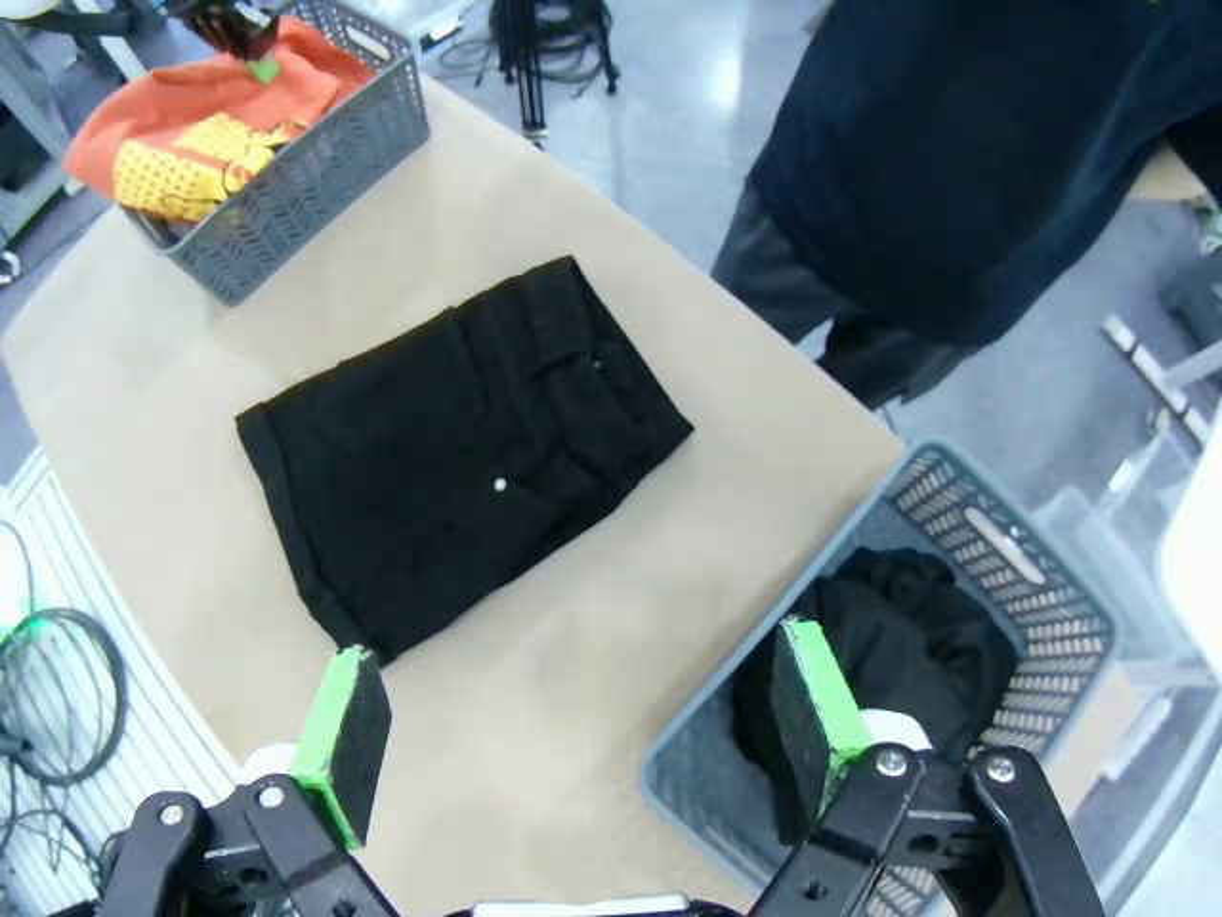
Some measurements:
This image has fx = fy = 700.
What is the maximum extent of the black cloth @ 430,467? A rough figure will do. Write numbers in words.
thirty-three centimetres

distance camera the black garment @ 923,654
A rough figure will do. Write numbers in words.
forty centimetres

